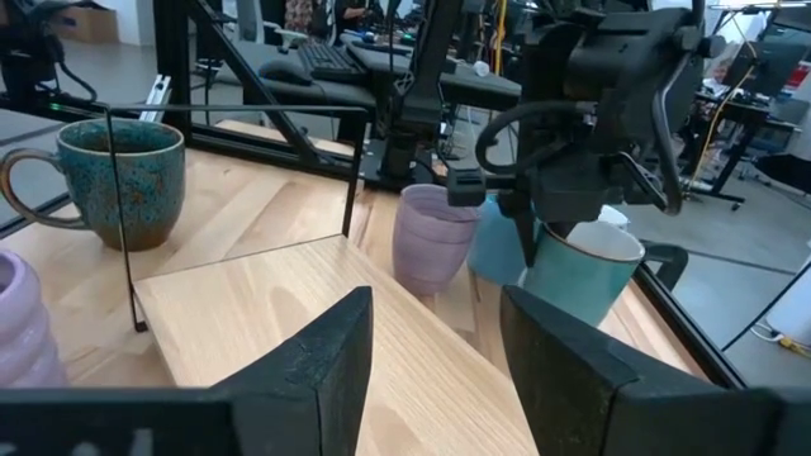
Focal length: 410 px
> Would pushing the dark mug at (83, 170) to the right, as seen from the camera, move it toward the blue mug at (581, 271)?
Yes.
> To shift the view from the blue mug at (581, 271) toward the dark mug at (83, 170), should the camera pan left or right?
Left.
> Plotting raw top-origin pixel (x, y) centers on a standard y-up chart, which point sits nearer the chart's top, the dark mug at (83, 170) or the blue mug at (581, 271)?
The blue mug.
